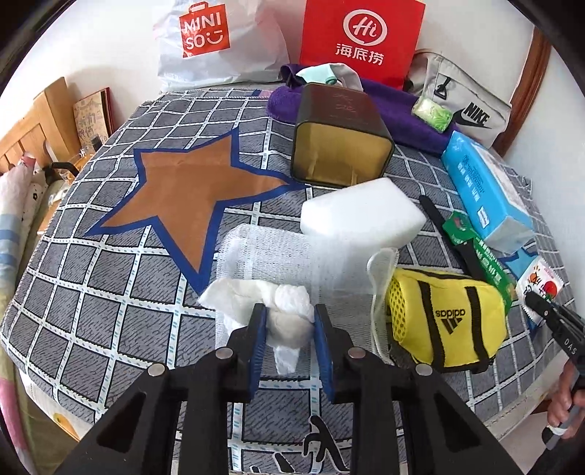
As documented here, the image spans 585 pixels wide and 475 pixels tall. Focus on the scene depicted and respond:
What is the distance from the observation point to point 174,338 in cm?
11.6

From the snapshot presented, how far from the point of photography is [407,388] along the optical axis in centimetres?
6.2

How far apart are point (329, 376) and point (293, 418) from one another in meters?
0.06

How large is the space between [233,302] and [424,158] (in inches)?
11.89

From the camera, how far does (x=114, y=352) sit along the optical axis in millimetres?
101

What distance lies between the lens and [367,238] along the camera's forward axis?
0.12 meters

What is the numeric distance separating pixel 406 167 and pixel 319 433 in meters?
0.28

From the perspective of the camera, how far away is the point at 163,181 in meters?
0.18

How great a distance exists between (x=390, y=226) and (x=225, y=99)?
1.019ft

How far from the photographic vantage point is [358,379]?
6.6 centimetres

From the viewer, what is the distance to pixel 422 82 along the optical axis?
32.3 cm

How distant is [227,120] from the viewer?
244 mm

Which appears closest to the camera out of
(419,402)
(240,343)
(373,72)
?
(419,402)

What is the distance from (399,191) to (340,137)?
0.200ft

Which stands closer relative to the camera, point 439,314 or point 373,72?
point 439,314

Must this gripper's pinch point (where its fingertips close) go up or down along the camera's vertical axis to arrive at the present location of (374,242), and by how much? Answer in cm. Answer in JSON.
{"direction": "up", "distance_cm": 4.2}

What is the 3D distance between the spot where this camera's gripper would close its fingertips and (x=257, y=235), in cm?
5.0

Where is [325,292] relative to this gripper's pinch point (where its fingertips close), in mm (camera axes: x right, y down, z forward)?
(23, -10, 8)

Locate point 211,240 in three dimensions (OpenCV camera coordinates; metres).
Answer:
(-0.054, -0.009, 0.151)

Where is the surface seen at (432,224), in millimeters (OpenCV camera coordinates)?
(141, -29, 187)

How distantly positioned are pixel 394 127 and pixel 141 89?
2.131ft

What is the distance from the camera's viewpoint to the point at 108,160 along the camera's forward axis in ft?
0.61

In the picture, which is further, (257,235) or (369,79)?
(369,79)

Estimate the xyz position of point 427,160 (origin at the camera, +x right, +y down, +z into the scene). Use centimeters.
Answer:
(19.1, -12.8, 24.7)

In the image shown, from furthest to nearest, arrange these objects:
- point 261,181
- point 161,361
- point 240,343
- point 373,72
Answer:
point 373,72
point 261,181
point 161,361
point 240,343

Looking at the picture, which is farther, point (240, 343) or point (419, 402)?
point (240, 343)

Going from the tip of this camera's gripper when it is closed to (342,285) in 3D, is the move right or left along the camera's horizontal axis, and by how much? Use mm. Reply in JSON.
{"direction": "right", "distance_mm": 34}
